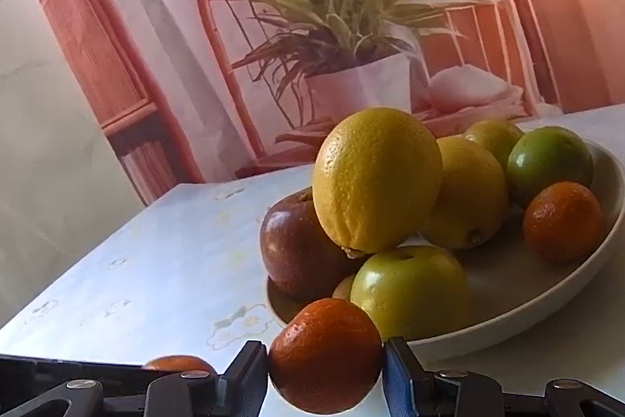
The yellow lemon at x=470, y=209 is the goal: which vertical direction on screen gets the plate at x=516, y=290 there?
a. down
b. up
b
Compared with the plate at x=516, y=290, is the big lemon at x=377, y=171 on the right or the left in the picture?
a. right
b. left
b
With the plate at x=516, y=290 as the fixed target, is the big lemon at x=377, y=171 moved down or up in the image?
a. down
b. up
a
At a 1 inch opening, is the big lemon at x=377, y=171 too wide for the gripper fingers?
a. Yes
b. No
a
